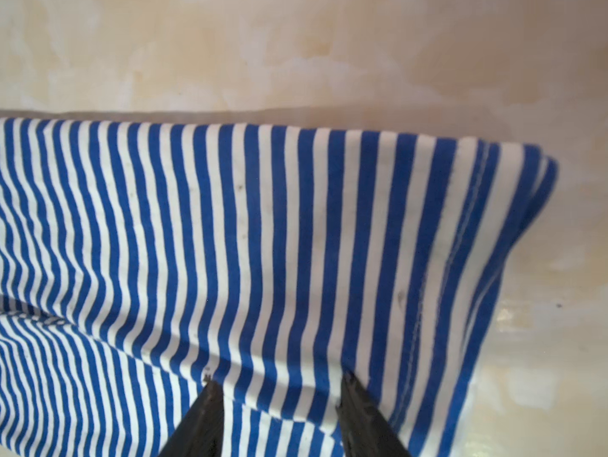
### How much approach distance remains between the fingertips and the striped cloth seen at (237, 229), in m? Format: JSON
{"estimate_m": 0.034}

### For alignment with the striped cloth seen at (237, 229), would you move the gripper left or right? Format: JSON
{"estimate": "left"}

